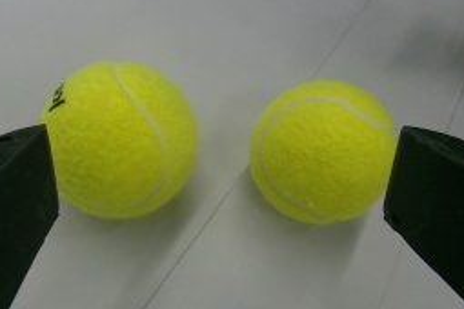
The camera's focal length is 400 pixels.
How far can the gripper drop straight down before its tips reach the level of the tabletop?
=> The fingertips are 3.5 inches off the tabletop.
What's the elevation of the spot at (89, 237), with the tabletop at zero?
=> Measured up from the tabletop, the spot at (89, 237) is at 0.0 inches.
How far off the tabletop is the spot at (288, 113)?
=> Relative to the tabletop, the height of the spot at (288, 113) is 2.2 inches.
